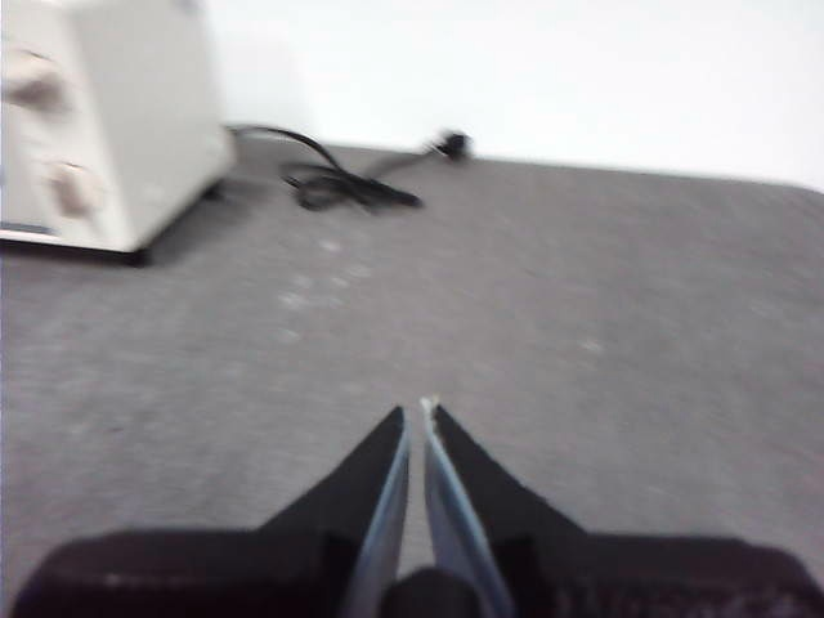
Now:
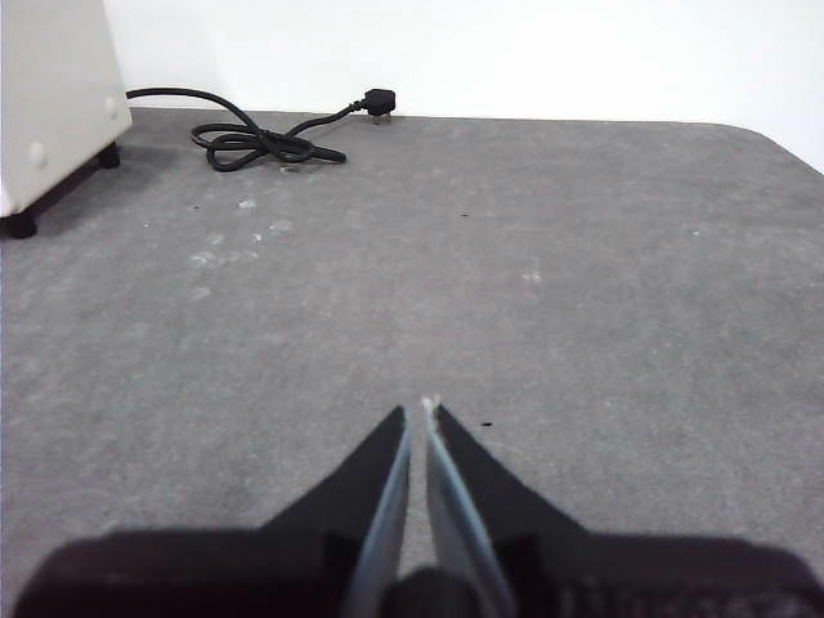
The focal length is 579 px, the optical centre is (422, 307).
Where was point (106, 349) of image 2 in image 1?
[208, 386]
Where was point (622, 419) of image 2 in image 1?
[666, 505]
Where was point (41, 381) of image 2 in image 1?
[155, 413]
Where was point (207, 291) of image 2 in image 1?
[295, 335]
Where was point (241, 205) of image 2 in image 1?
[326, 247]
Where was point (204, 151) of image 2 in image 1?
[294, 189]
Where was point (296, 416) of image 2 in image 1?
hidden
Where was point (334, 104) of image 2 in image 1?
[414, 143]
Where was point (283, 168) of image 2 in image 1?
[365, 210]
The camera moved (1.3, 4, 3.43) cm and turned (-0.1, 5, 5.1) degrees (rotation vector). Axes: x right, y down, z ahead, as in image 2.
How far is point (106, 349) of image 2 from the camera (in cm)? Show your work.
Same point in image 1: (208, 386)
Lens distortion: small
Without the rotation = (208, 386) rotated by (0.1, -5, -5.1) degrees = (157, 410)
Shift in y = 410 - 349 = 61 px
Pixels from centre = 410 - 307 = 103 px
Depth = (focal length * move down - pixels from centre * move ahead) / shift = (579 * 4 - 103 * 3.43) / 61 = (2316 - 353.29) / 61 = 1962.71 / 61 = 32.2 cm
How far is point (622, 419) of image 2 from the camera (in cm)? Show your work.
Same point in image 1: (666, 505)
Lens distortion: small
Without the rotation = (666, 505) rotated by (0.1, -5, -5.1) degrees = (624, 478)
Shift in y = 478 - 419 = 59 px
Pixels from centre = 478 - 307 = 171 px
Depth = (focal length * move down - pixels from centre * move ahead) / shift = (579 * 4 - 171 * 3.43) / 59 = (2316 - 586.53) / 59 = 1729.47 / 59 = 29.3 cm
